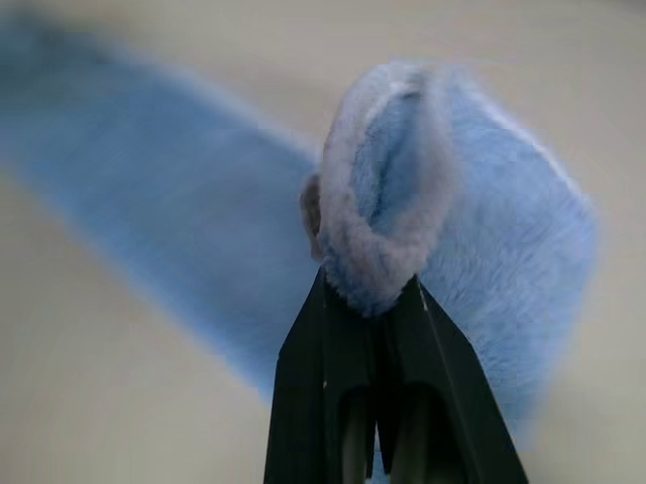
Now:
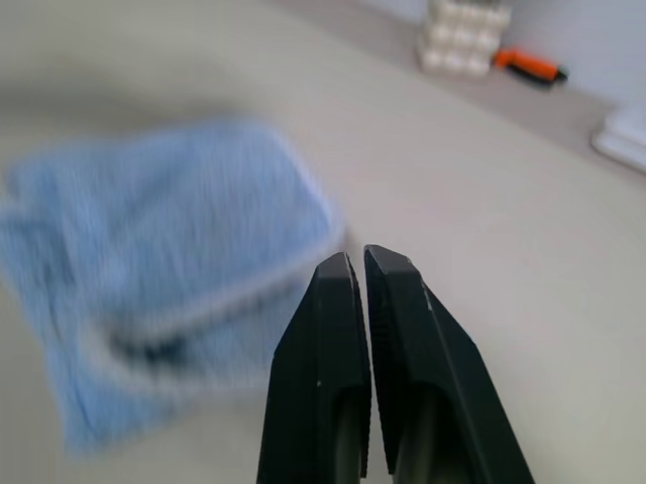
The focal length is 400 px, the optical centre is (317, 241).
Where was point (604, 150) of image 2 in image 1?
out of view
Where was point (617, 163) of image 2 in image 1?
out of view
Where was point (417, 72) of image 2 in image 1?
out of view
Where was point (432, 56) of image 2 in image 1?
out of view
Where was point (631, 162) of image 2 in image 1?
out of view
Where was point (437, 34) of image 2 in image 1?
out of view
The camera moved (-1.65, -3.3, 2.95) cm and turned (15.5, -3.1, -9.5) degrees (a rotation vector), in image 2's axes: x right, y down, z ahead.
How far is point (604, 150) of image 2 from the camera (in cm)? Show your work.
Same point in image 1: out of view, so can't triangulate
Depth ≈ 37.1 cm
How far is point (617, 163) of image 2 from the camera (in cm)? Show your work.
Same point in image 1: out of view, so can't triangulate
Depth ≈ 36.2 cm
